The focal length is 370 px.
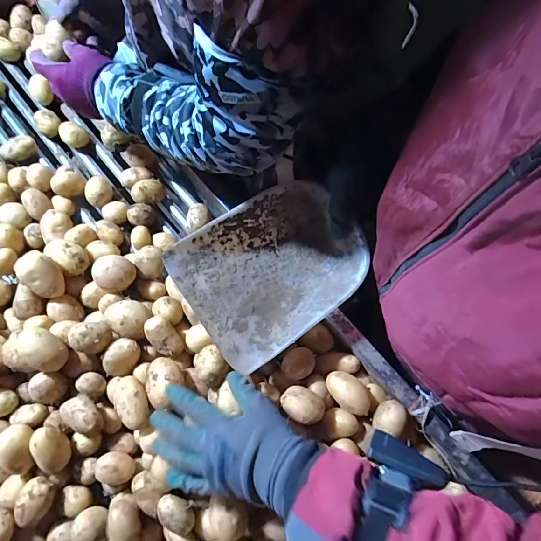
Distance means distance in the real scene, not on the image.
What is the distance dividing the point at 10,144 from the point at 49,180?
10.7 cm

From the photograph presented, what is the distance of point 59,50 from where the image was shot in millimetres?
516

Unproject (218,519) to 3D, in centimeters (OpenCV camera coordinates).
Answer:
(-5.9, 28.1, 41.7)

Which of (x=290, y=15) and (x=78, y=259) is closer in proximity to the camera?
(x=290, y=15)

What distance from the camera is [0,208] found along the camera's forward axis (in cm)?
59.4

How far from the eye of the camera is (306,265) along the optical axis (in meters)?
0.544

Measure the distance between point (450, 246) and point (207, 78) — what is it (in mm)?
253

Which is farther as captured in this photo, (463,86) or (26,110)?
(26,110)

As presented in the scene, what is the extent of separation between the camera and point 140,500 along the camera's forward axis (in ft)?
1.502

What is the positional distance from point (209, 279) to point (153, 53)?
31.1 centimetres

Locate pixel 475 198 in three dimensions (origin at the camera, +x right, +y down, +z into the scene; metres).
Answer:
(0.129, -0.045, 0.232)

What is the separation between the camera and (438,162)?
0.270 m

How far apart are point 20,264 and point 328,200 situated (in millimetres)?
434

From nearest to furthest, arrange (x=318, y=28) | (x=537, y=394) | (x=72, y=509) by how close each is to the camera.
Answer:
(x=537, y=394)
(x=318, y=28)
(x=72, y=509)

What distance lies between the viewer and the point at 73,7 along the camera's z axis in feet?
1.676

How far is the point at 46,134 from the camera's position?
2.172ft

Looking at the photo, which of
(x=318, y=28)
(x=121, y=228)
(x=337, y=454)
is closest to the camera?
(x=318, y=28)

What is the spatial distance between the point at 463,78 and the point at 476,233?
0.359 ft

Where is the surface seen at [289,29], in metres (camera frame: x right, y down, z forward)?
(0.014, -0.179, 0.275)

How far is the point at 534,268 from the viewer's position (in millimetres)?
209

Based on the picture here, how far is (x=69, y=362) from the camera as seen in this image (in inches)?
19.41

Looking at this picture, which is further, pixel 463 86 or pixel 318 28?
pixel 318 28

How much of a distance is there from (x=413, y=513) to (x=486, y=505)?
0.195 feet
